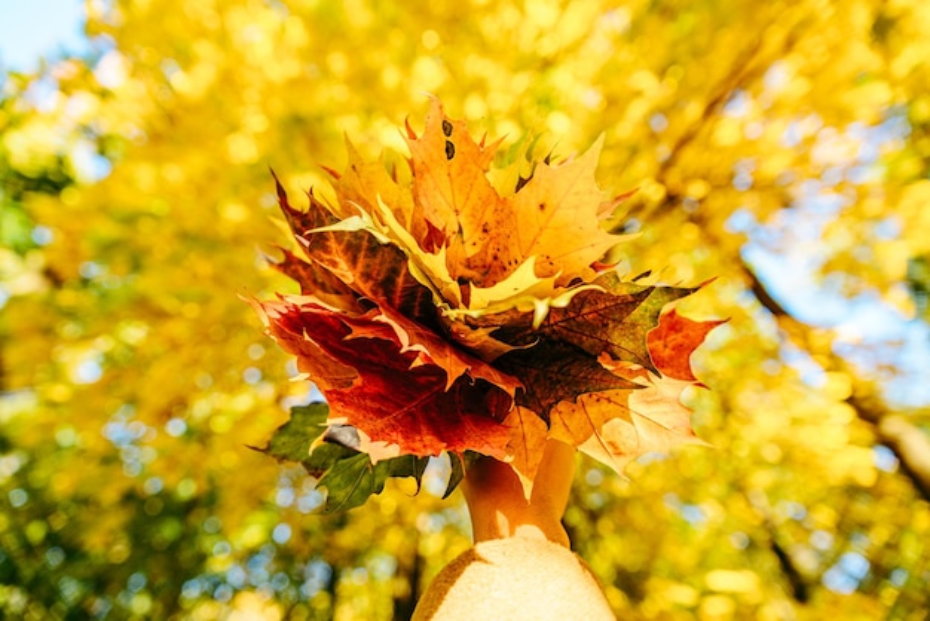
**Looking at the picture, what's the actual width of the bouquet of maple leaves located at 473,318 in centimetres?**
29.0 cm

